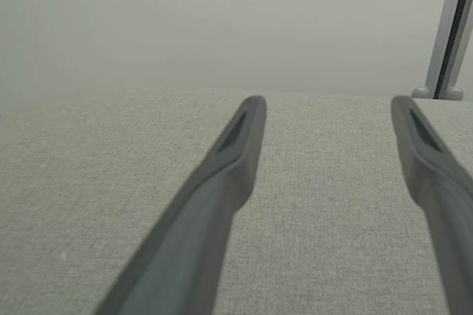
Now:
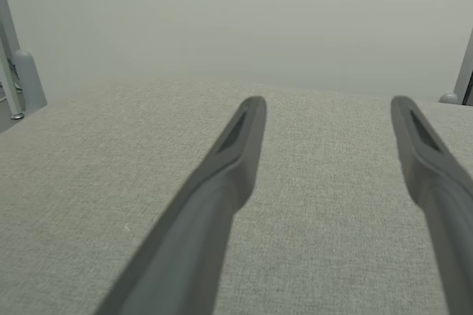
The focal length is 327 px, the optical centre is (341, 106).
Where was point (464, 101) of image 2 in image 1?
[435, 94]
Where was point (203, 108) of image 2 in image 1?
[157, 118]
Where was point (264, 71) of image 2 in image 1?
[231, 74]
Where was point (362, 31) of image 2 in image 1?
[329, 29]
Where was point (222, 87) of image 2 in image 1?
[179, 94]
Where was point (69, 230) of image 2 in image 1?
[2, 262]
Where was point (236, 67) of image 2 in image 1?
[201, 71]
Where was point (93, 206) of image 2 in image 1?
[30, 233]
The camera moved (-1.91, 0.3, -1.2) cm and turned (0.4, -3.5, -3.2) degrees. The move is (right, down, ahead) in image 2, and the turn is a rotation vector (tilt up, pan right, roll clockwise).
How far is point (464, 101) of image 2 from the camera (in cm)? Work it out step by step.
Same point in image 1: (435, 94)
Lens distortion: small
Corrected for the turn = (435, 94) rotated by (-0.4, 3.5, 3.2) degrees = (457, 102)
Disparity in x = 457 - 464 = -7 px, too small to triangulate
Depth by eye ≈ 78.4 cm
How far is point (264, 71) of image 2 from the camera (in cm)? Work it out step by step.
Same point in image 1: (231, 74)
Lens distortion: small
Corrected for the turn = (231, 74) rotated by (-0.4, 3.5, 3.2) degrees = (255, 71)
Disparity in x = 255 - 264 = -9 px, too small to triangulate
Depth by eye ≈ 74.5 cm
